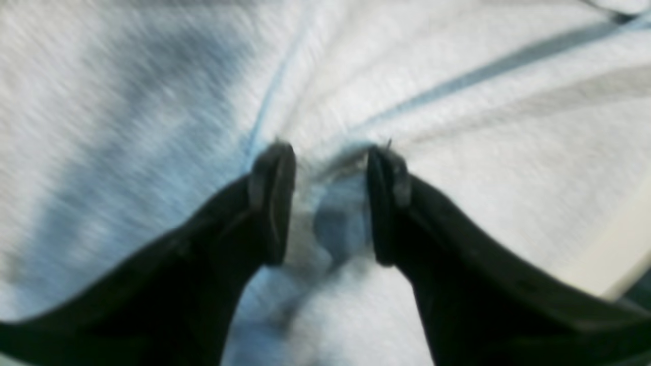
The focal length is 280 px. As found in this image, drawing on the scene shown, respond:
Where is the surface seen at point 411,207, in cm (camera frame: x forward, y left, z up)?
(8.0, -2.3, -0.6)

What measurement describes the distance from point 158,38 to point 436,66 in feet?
0.321

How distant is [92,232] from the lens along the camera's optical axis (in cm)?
10.4

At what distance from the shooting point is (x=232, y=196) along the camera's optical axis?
8.3cm

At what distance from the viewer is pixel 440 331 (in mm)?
75

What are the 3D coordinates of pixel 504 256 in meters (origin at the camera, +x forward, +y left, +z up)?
(0.061, -0.039, -0.016)

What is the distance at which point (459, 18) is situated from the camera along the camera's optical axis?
0.105 meters

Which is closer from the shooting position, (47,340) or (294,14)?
(47,340)

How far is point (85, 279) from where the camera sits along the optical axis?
11.0 cm

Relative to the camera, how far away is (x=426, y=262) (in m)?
0.076

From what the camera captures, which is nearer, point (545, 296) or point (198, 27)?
point (545, 296)

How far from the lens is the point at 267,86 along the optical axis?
98 mm

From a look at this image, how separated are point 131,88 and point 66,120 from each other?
2.3cm

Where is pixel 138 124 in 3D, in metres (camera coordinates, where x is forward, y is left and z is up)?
(0.094, 0.066, 0.021)

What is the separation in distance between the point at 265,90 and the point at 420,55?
2.40 inches

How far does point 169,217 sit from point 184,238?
4.9cm

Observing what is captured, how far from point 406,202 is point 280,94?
5.7 cm

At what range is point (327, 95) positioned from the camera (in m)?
0.103

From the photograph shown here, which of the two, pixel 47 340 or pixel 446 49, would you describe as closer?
pixel 47 340

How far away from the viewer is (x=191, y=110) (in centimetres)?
9.6
